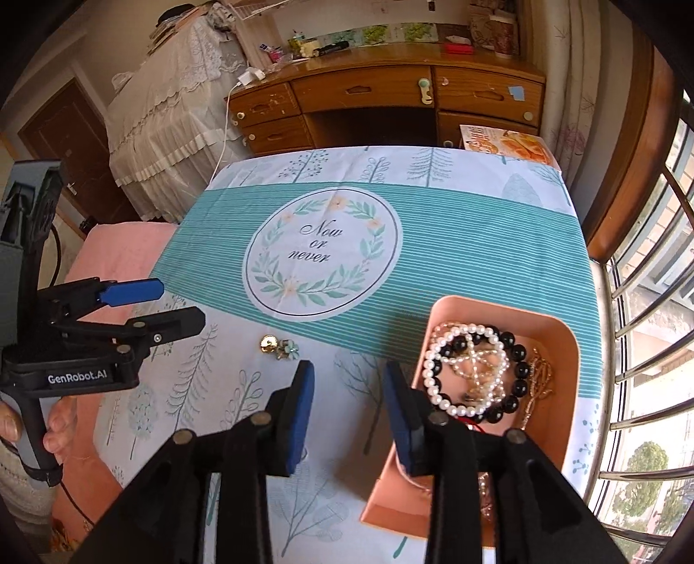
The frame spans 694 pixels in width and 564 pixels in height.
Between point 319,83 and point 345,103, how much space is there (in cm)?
12.0

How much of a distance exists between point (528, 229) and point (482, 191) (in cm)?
8.2

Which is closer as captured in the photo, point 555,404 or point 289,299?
point 555,404

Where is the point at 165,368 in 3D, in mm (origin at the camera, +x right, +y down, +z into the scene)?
(-244, 93, 284)

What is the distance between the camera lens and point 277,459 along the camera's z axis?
0.068 meters

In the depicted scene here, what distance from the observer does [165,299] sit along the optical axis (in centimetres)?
34.7

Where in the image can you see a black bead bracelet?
(518,369)

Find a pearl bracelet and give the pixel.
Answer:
(438, 395)

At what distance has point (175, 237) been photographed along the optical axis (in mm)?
423

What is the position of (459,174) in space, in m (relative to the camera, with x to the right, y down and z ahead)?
(0.156, -0.174, 0.318)

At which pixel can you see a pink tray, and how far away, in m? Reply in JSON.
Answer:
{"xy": [560, 334], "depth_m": 0.162}

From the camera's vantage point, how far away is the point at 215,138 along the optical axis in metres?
0.948

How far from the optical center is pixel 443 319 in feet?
0.702

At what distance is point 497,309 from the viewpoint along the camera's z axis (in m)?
0.180

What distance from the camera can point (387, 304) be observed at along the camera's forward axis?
25.3 centimetres

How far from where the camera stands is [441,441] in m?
0.069

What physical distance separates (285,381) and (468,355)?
167 millimetres

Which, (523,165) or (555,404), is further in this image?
(523,165)

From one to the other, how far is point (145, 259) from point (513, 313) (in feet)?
3.081

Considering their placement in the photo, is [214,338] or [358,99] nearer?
[214,338]
